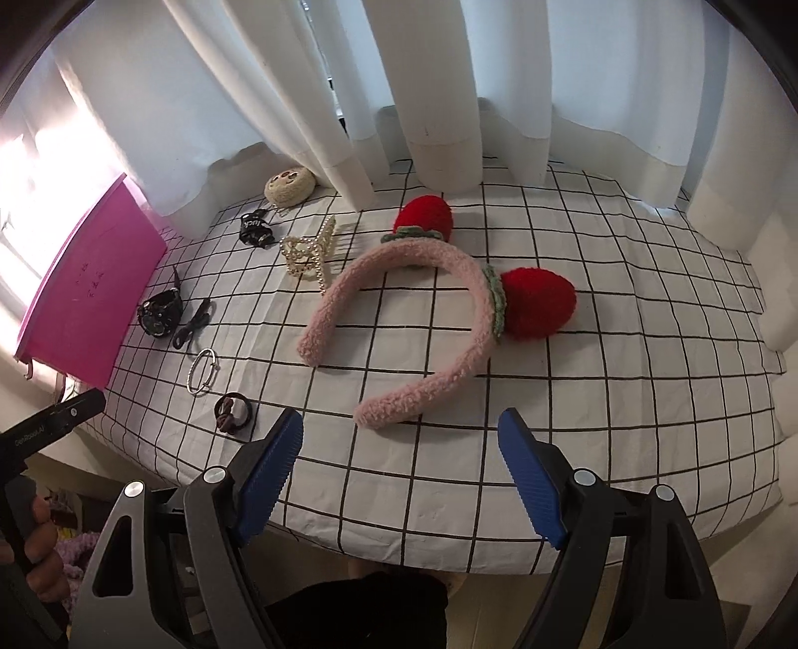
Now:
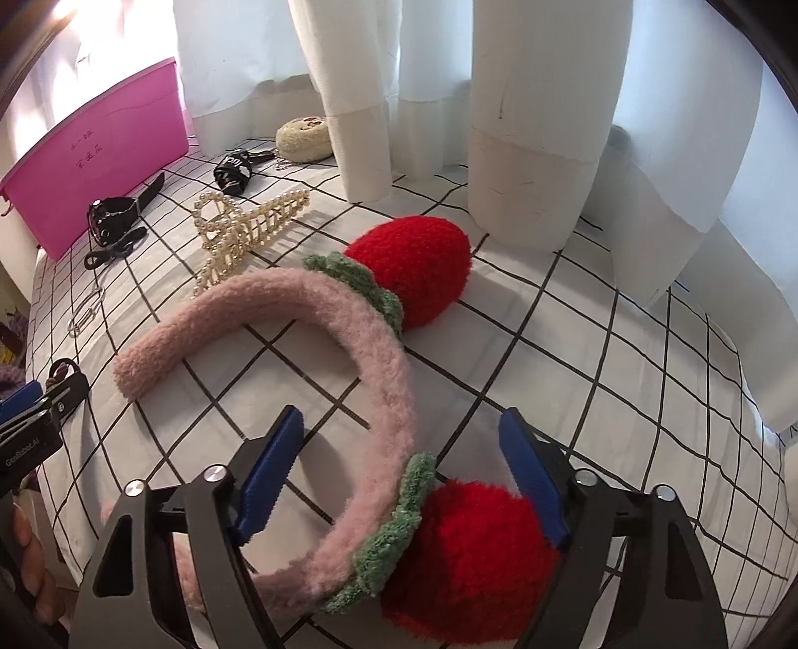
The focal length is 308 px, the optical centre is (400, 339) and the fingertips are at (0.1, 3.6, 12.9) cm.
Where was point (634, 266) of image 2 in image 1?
[522, 170]
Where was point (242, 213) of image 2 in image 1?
[312, 241]
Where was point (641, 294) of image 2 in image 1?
[533, 181]
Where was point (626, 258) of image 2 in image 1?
[516, 168]
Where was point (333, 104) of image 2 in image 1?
[330, 160]
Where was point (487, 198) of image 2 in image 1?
[434, 175]
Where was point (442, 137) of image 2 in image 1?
[384, 151]
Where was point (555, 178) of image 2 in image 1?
[464, 151]
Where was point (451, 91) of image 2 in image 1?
[374, 120]
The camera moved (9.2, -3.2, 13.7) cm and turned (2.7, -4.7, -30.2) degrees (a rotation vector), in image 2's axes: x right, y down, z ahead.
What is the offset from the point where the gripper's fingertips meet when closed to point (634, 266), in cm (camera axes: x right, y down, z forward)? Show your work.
Same point in image 1: (522, 170)
Lens distortion: too large to triangulate
Estimated depth: about 14.7 cm
Right of the camera: about 14.6 cm
Down from the camera: about -4.5 cm
Offset = (right, down, depth) - fingertips = (14.6, -4.5, 14.7) - (0.1, 3.6, 12.9) = (14.5, -8.1, 1.8) cm
Between the fingers? no
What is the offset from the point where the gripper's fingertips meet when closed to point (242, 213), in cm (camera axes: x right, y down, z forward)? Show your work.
Same point in image 1: (312, 241)
Lens distortion: too large to triangulate
Estimated depth: about 15.8 cm
Right of the camera: about -9.6 cm
Down from the camera: about -7.6 cm
Offset = (right, down, depth) - fingertips = (-9.6, -7.6, 15.8) - (0.1, 3.6, 12.9) = (-9.7, -11.2, 2.9) cm
Between the fingers? no
